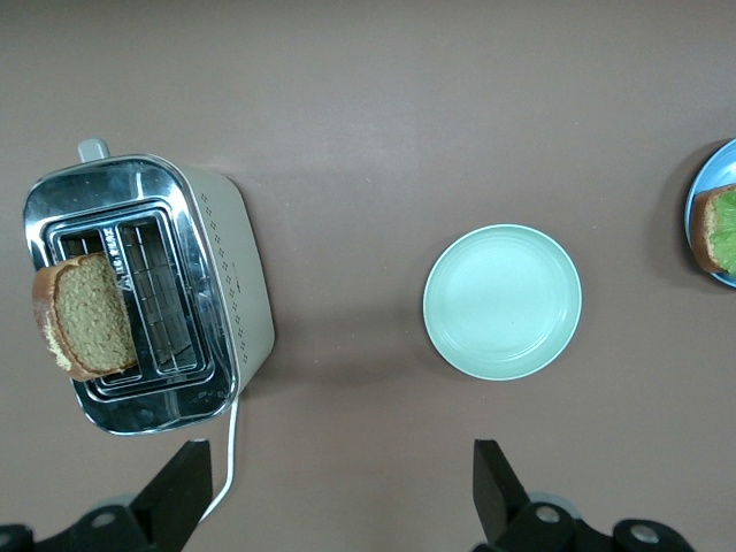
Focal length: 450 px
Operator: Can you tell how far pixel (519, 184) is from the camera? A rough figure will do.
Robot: 22 in
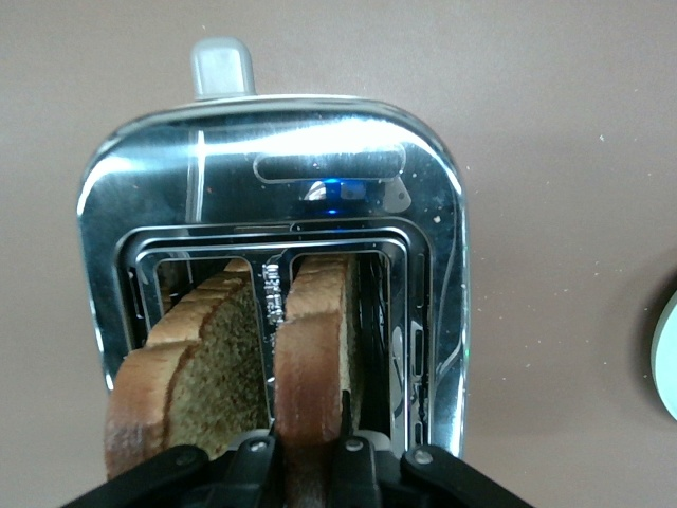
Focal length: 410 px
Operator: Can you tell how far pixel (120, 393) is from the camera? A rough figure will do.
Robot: 5 in
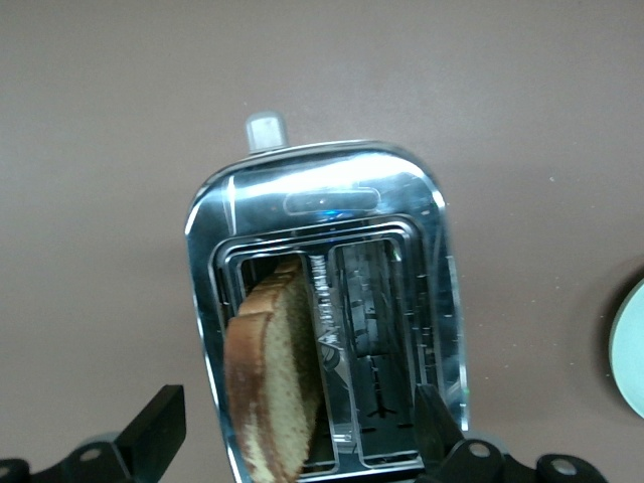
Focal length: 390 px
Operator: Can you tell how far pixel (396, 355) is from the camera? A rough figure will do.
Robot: 10 in
